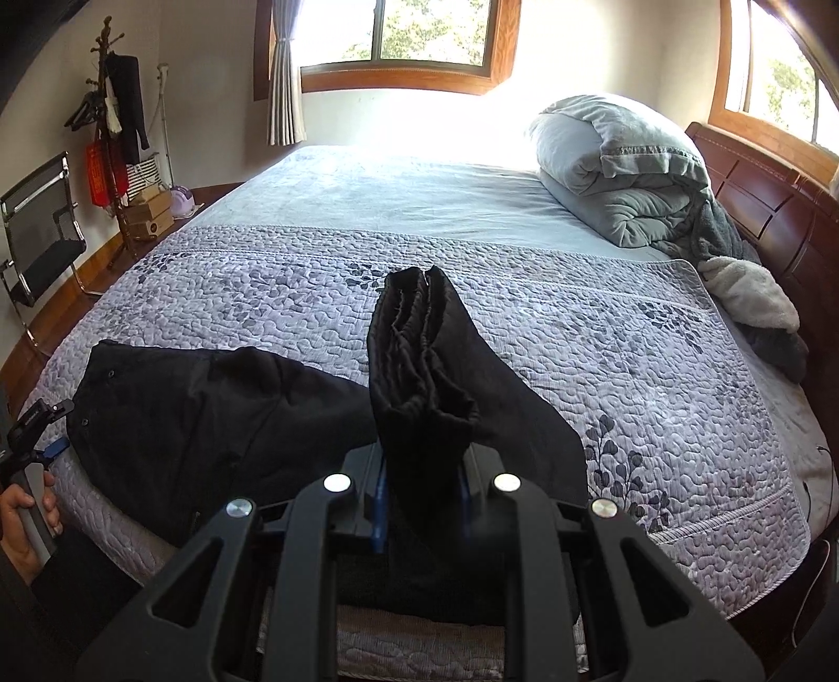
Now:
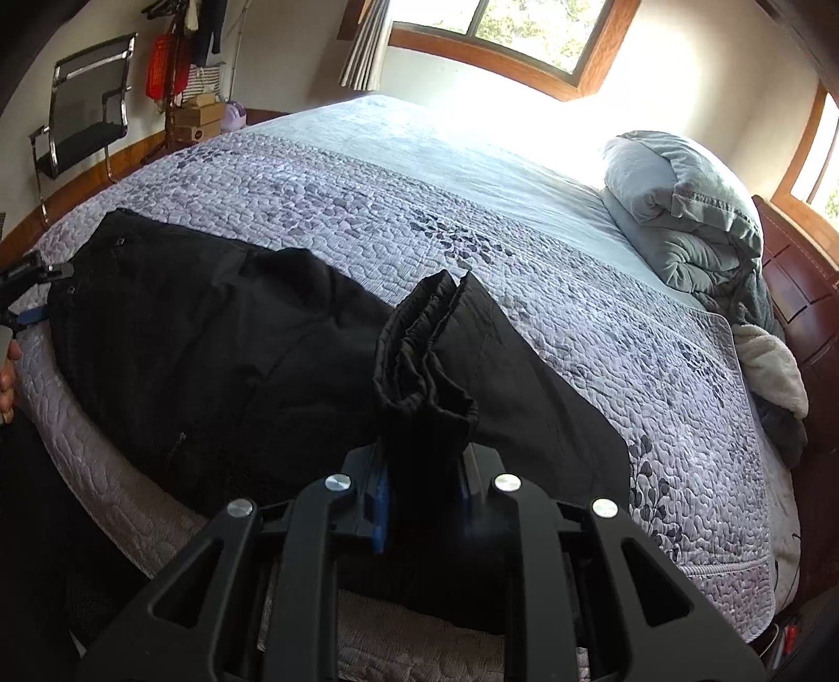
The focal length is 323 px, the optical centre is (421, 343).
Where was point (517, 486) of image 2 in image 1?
on the gripper
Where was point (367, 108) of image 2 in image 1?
[296, 166]
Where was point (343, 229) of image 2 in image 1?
[288, 307]
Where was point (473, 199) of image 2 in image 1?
[406, 230]
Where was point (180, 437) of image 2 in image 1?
[195, 515]
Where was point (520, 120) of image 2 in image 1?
[446, 127]
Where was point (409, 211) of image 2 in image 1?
[344, 267]
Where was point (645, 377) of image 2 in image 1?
[600, 356]
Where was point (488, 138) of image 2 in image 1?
[417, 157]
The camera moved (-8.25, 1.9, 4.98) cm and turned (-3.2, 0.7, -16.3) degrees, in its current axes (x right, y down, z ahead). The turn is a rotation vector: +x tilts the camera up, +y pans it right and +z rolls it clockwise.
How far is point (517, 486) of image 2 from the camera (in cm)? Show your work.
Match in image 1: it moves with the camera, so can't triangulate
Depth by eye ≈ 7.6 cm
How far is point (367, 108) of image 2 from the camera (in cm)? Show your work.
Match in image 1: (296, 166)
Lens distortion: too large to triangulate
Depth by eye ≈ 101.0 cm
